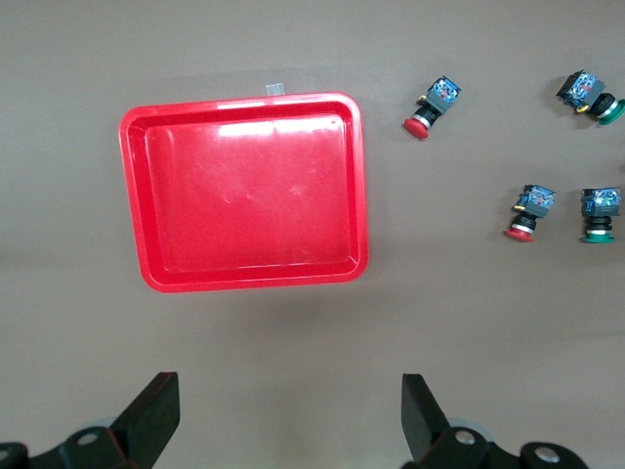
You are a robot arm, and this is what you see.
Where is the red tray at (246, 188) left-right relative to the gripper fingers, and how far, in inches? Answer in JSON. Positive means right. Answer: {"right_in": -3.6}
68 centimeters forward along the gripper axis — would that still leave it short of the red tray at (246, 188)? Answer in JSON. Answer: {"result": false}
